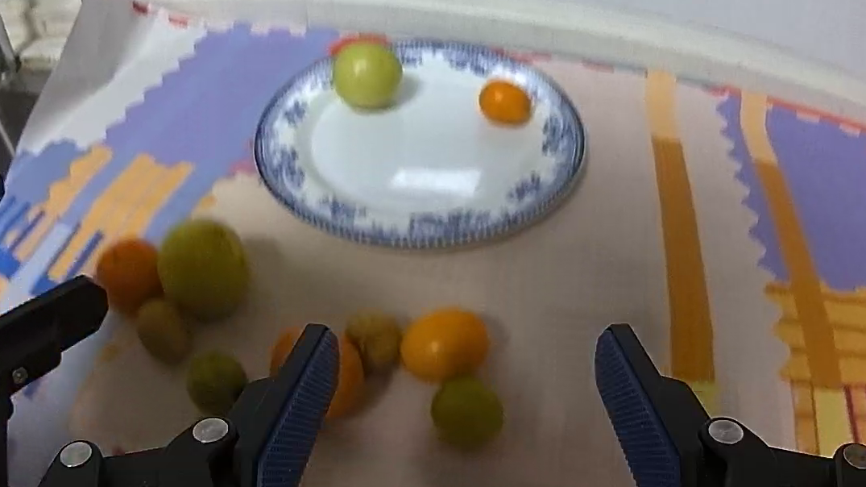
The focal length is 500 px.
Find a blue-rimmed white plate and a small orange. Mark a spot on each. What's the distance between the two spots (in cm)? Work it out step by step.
Blue-rimmed white plate: at (421, 172), depth ≈ 30.5 cm
Small orange: at (502, 99), depth ≈ 33.2 cm
Difference across the image ≈ 7.3 cm
Depth difference = 33.2 - 30.5 = 2.7 cm
Total distance = sqrt(difference across the image^2 + depth difference^2) = sqrt(7.3^2 + 2.7^2) = 7.8 cm
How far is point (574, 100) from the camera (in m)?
0.37
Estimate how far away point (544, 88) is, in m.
0.36
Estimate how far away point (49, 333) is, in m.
0.09
